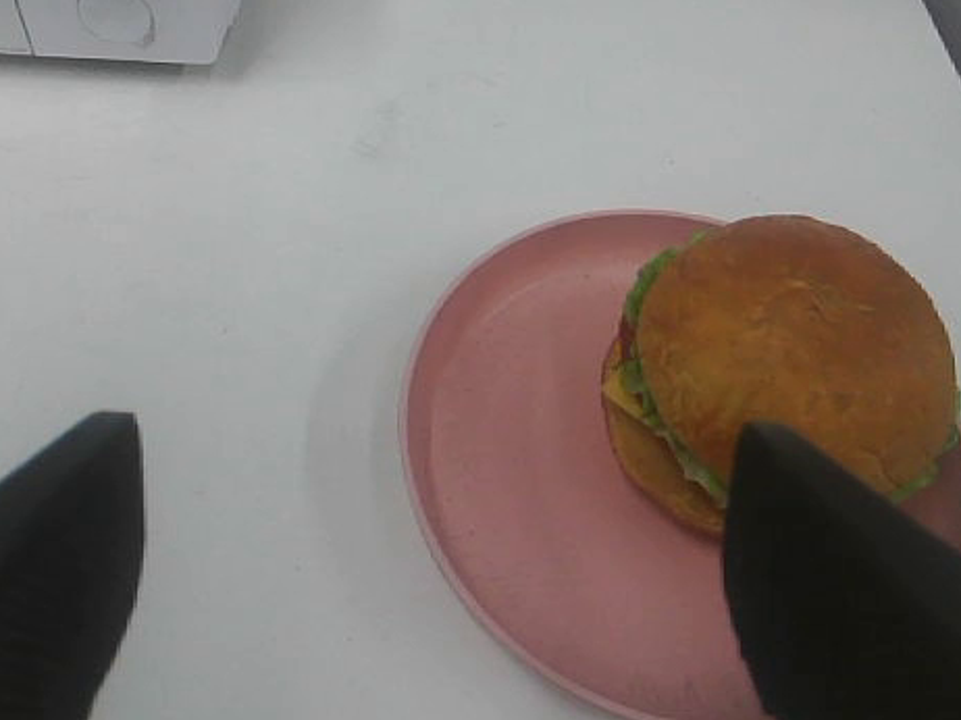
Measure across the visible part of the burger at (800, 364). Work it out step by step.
Physical size ≈ 11.0 cm
Edges: (604, 402), (948, 336)
Size in the image = √((948 - 604)² + (402 - 336)²) = 350 px
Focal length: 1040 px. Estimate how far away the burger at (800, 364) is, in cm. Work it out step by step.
Depth = focal length · physical size / size in the image = 1040 · 11.0 / 350 = 32.7 cm
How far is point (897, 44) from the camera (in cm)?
57.2
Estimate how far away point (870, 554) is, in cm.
9.2
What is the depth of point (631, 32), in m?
0.574
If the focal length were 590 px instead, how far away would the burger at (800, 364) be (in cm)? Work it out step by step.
Depth = focal length · physical size / size in the image = 590 · 11.0 / 350 = 18.5 cm
